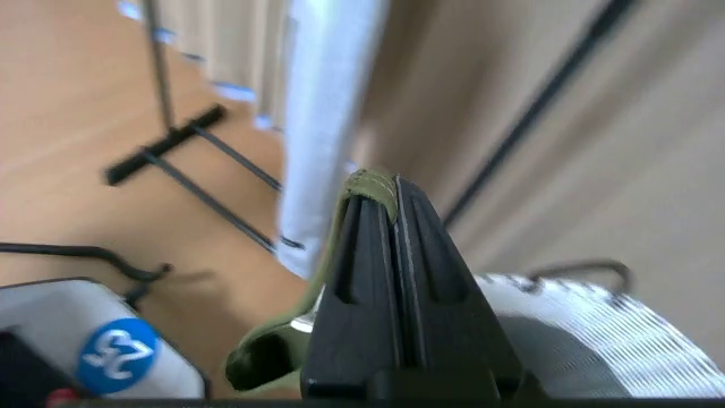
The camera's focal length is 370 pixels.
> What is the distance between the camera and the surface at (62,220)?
81.4 centimeters
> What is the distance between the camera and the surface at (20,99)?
94.8 centimeters
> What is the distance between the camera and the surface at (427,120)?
84.5 centimeters
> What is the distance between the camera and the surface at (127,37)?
114.0 centimeters
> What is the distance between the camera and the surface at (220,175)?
95.1 centimeters
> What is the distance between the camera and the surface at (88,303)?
54.1 centimeters
